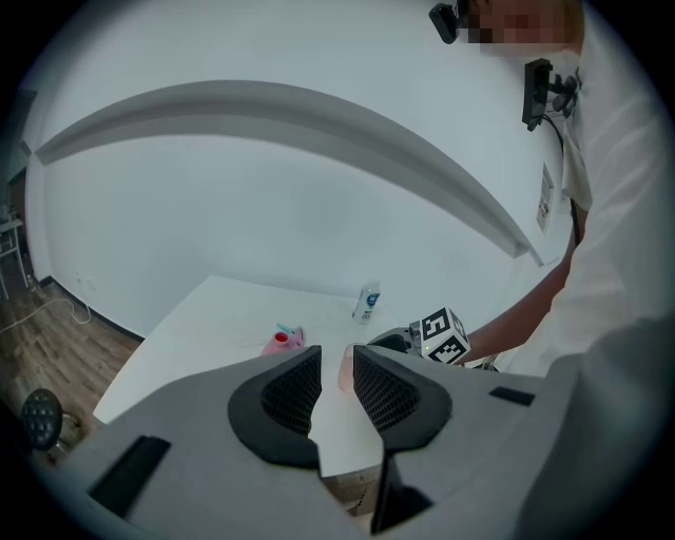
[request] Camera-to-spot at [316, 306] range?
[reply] 60.7 cm
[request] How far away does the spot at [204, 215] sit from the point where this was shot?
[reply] 52.9 cm
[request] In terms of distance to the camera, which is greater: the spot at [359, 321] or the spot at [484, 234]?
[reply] the spot at [484, 234]
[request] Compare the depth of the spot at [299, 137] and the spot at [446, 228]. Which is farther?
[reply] the spot at [446, 228]
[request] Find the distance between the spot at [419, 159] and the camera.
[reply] 60.3 cm
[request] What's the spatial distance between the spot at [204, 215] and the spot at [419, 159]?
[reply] 97.9 cm
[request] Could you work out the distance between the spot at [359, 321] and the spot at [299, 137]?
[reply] 74.5 cm
